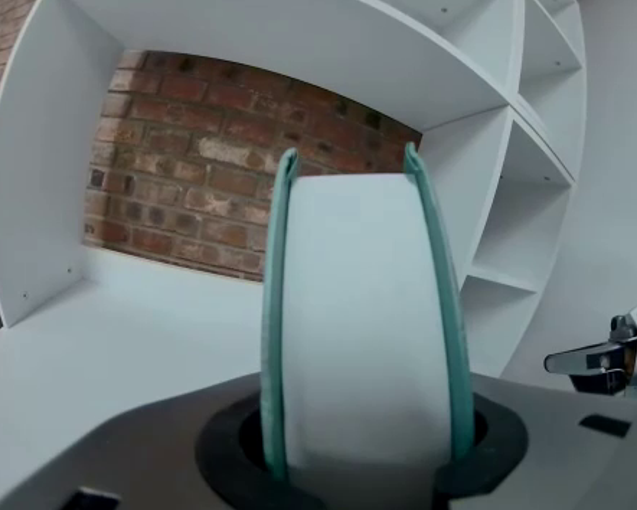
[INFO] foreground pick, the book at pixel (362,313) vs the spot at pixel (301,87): the book at pixel (362,313)
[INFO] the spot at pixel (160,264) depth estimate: 426 mm
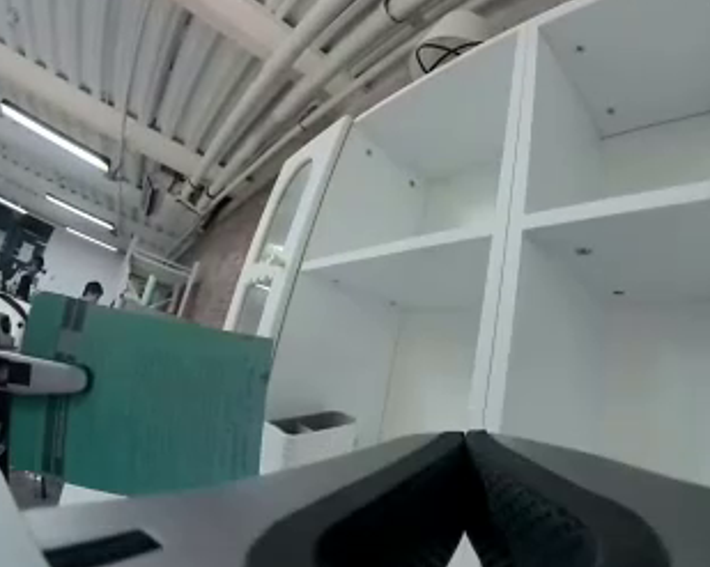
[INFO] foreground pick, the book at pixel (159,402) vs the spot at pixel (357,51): the book at pixel (159,402)
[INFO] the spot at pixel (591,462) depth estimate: 72 mm
